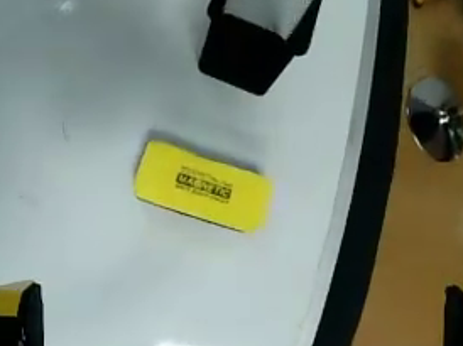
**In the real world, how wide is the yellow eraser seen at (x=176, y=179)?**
48 millimeters

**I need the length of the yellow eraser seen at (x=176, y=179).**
110 millimeters

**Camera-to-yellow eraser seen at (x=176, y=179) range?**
280 millimeters

